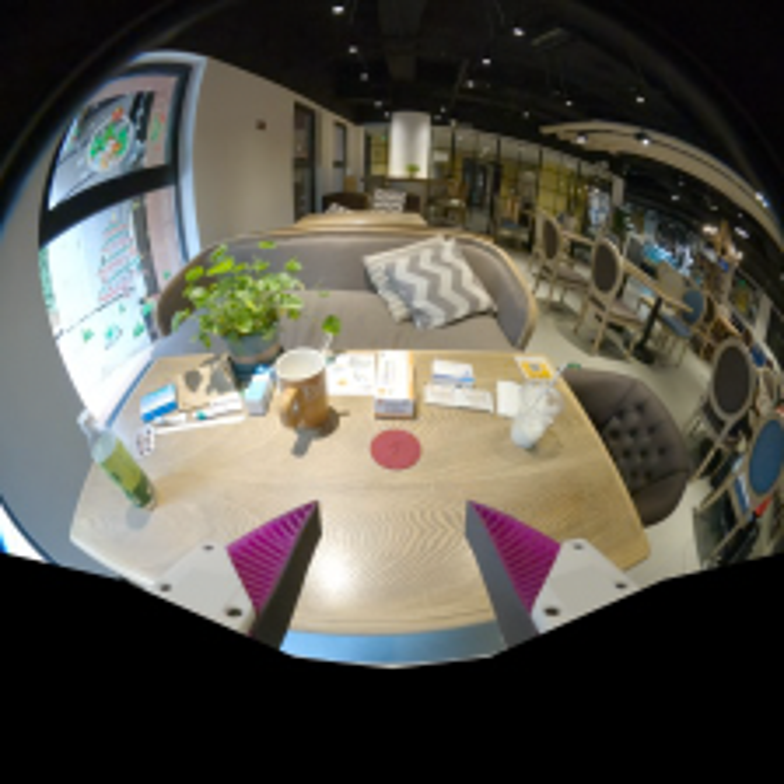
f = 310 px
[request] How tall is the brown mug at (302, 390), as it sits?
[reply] 12.9 cm.
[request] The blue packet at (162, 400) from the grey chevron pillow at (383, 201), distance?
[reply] 371.8 cm.
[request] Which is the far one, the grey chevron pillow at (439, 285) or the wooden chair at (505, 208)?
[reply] The wooden chair.
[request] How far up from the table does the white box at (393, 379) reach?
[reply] 5.3 cm.
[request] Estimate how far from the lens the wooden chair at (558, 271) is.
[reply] 253.3 cm.
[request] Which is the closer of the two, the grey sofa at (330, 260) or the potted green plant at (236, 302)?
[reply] The potted green plant.
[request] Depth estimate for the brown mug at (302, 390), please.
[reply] 48.7 cm.
